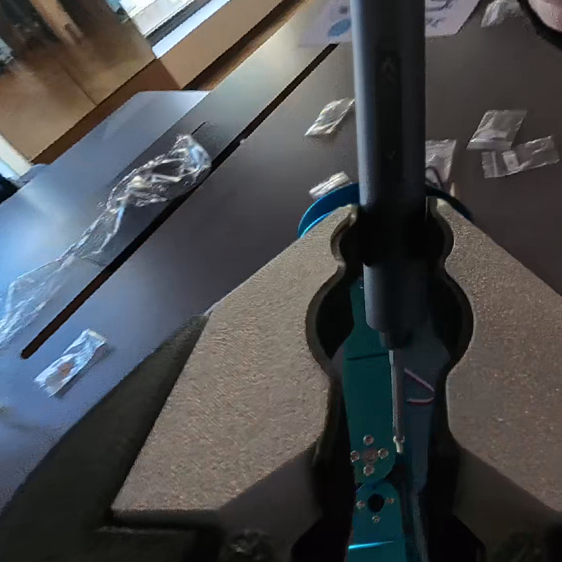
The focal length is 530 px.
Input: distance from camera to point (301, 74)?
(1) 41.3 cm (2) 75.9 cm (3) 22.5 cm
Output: (2) 75.9 cm
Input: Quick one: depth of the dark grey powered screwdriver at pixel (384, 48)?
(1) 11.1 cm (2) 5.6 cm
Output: (1) 11.1 cm
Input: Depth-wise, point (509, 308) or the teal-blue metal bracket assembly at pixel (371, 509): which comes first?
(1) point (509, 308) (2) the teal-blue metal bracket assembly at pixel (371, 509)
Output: (1) point (509, 308)
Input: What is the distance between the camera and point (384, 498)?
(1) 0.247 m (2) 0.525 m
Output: (1) 0.247 m
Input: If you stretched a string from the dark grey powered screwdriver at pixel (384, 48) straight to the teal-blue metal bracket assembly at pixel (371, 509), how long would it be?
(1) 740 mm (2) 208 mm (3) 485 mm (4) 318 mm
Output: (2) 208 mm
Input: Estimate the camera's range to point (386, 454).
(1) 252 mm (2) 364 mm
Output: (1) 252 mm
